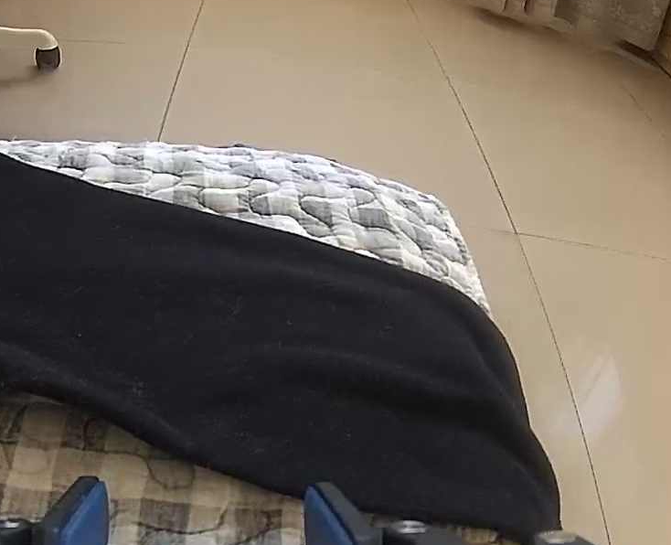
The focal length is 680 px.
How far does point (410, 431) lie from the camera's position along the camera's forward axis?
242 mm

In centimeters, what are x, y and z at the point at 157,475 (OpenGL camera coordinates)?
(-5.8, -6.8, -21.4)

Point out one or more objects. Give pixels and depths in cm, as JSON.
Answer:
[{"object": "bed", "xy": [227, 181], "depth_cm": 34.4}]

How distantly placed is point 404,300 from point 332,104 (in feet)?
3.603

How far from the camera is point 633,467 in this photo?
776 millimetres

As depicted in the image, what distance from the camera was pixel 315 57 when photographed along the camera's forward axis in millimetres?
1510

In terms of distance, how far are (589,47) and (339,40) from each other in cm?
90.2

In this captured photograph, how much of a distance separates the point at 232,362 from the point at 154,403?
3.2 cm

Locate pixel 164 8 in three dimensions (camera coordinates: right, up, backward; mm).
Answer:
(-416, 688, -1628)

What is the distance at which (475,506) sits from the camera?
0.223m

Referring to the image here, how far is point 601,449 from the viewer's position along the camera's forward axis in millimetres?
789

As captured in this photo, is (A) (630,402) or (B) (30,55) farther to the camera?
(B) (30,55)

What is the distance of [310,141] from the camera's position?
3.989ft

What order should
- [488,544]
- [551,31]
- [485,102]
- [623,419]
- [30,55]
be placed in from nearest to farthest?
[488,544]
[623,419]
[30,55]
[485,102]
[551,31]

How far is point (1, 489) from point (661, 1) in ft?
7.444

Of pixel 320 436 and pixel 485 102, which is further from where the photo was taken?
pixel 485 102

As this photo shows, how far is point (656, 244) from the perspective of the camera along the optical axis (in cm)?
118.7

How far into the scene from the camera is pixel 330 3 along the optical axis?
5.978 ft
